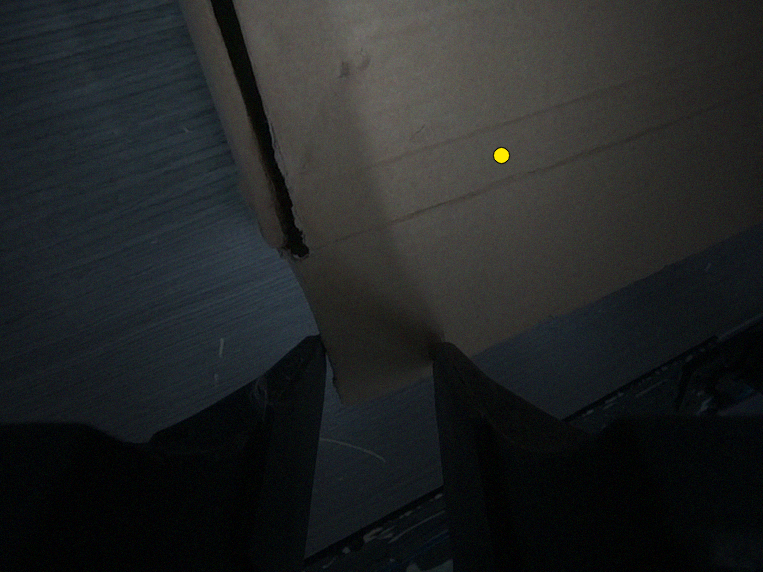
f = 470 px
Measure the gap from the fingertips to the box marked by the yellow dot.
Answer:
Around 67 mm to the box marked by the yellow dot.
